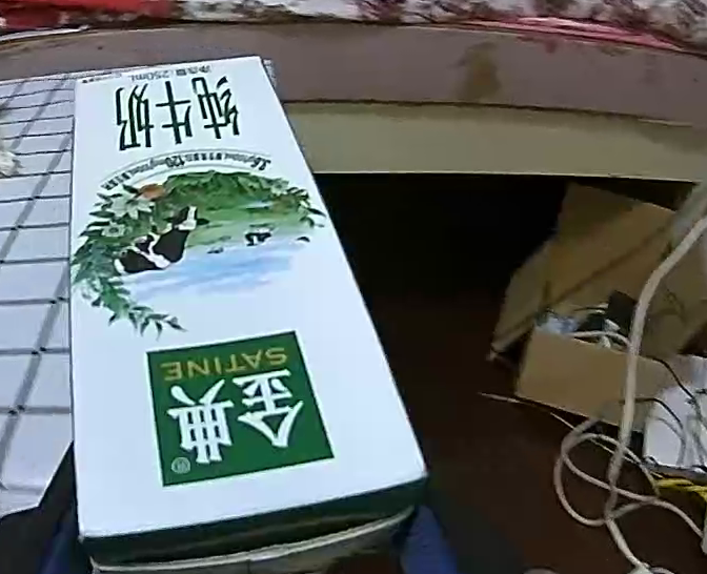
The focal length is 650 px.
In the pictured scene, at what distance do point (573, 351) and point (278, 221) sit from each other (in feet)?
2.494

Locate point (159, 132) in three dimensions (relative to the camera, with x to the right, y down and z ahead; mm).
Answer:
(-44, -36, 141)

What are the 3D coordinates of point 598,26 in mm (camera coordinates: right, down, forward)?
(335, -337, 766)

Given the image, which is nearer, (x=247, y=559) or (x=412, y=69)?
(x=247, y=559)

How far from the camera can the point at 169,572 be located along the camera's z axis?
89 mm

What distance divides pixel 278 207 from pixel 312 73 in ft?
2.091

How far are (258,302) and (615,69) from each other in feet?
2.693

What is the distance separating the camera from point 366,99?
29.67 inches

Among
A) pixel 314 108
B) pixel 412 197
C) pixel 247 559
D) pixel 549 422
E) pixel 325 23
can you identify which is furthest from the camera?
pixel 412 197

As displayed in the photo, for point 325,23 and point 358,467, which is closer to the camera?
point 358,467

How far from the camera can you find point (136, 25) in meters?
0.652

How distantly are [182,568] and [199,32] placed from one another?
2.215 ft

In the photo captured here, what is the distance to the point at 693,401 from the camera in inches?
32.82

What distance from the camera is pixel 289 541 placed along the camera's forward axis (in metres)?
0.092

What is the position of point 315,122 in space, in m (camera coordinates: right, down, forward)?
(-0.043, -0.199, 0.765)

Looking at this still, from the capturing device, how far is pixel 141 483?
0.086m

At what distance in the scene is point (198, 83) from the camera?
156mm

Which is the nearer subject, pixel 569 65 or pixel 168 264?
pixel 168 264

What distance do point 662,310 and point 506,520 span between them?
40.1cm

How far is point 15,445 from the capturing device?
0.707ft

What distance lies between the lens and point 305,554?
95mm

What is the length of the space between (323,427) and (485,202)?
1257mm

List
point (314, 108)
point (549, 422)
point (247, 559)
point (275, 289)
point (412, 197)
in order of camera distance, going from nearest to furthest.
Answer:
point (247, 559), point (275, 289), point (314, 108), point (549, 422), point (412, 197)
